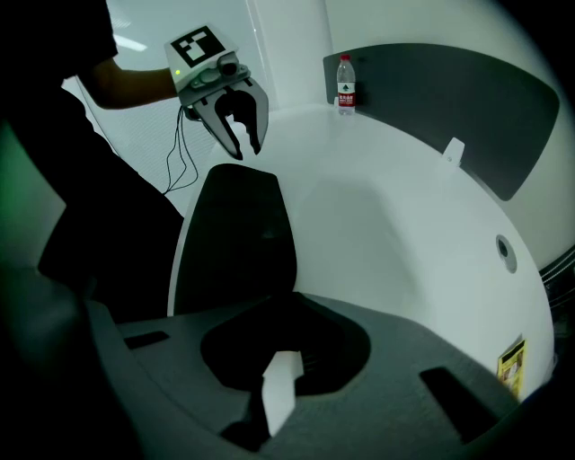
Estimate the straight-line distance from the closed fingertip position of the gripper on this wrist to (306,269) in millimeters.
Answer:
34

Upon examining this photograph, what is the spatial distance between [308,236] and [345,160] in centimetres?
17.3

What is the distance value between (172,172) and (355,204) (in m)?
1.273

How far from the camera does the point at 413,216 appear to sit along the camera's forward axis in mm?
132

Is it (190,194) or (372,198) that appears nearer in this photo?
(372,198)

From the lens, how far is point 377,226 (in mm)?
136

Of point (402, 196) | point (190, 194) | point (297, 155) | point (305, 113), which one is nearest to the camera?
point (402, 196)

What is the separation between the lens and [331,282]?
11.5 centimetres

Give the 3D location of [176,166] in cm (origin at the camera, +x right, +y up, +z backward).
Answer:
(-86.3, 47.1, -81.2)

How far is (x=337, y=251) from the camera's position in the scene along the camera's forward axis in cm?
13.1

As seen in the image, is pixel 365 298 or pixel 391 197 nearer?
pixel 365 298

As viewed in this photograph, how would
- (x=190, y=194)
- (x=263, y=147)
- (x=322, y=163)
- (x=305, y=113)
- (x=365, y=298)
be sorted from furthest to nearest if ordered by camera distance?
(x=190, y=194), (x=305, y=113), (x=263, y=147), (x=322, y=163), (x=365, y=298)

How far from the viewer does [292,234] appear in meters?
0.154

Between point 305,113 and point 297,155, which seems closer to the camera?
point 297,155

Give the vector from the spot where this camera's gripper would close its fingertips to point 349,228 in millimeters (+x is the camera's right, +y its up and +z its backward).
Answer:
(75, 52, -36)

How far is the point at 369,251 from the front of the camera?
12.4 centimetres

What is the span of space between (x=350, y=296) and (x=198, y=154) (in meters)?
1.176

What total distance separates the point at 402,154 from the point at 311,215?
0.253 m

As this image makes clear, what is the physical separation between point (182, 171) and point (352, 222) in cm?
123.1

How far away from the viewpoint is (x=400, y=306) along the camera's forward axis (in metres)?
0.088

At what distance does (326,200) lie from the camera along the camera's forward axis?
173 mm

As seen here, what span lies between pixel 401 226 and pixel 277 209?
0.152 m

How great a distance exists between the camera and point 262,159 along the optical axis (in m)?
0.282

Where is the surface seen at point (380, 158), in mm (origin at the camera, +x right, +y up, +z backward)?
(174, 131, -211)

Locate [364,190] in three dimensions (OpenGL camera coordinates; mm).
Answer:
(106, 53, -172)

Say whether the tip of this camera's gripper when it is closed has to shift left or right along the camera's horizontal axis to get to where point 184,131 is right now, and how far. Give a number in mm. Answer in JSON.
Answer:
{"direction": "left", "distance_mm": 698}
